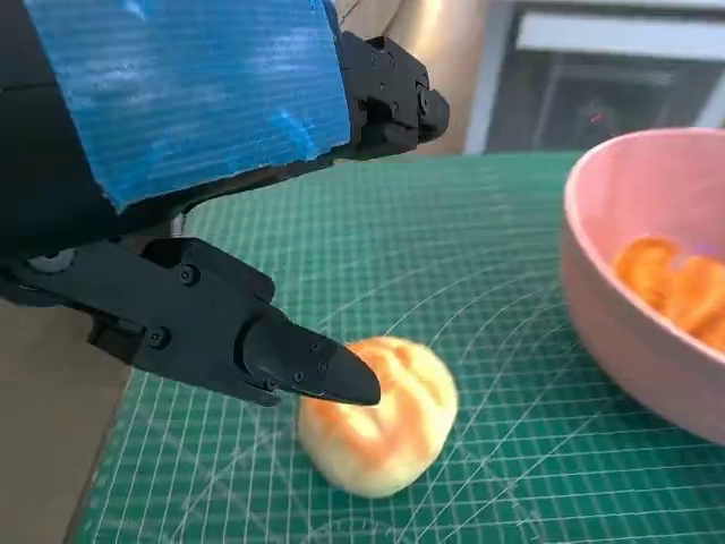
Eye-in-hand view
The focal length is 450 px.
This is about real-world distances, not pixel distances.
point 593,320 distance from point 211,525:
20.1 cm
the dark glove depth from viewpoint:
not in view
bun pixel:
380,417
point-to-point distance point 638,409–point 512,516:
10.0 cm
